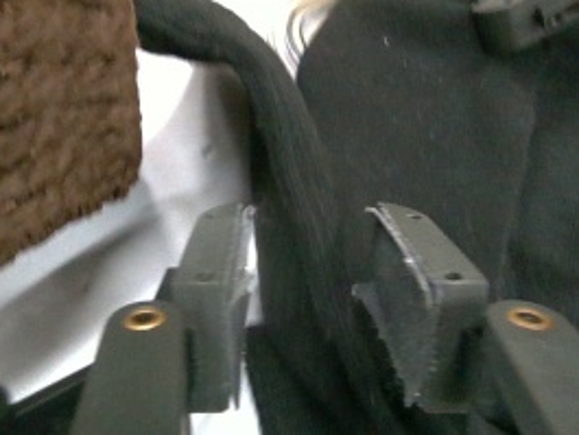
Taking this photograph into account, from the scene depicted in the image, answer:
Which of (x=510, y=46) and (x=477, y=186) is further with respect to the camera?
(x=510, y=46)

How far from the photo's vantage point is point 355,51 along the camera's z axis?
0.167m

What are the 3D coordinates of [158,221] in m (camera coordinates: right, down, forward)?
(-0.037, 0.001, 0.130)

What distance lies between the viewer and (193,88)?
0.154 meters

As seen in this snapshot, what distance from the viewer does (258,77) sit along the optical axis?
12.3 centimetres

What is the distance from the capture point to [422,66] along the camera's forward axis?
0.169 metres

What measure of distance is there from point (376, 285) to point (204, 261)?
0.038 m

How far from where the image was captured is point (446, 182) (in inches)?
5.75

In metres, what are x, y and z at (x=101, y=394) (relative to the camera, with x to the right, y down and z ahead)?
(-0.022, 0.021, 0.054)

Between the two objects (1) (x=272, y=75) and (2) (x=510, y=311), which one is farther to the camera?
(1) (x=272, y=75)

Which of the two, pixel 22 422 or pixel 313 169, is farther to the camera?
pixel 313 169

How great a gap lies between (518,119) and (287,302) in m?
0.111

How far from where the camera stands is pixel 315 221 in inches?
4.37

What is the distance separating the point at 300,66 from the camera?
16.3 cm

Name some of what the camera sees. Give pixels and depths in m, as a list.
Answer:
- black garment (414, 147): 0.152 m

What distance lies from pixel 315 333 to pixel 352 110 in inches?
3.24

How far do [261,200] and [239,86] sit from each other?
53 millimetres

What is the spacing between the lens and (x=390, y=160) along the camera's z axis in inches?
5.78
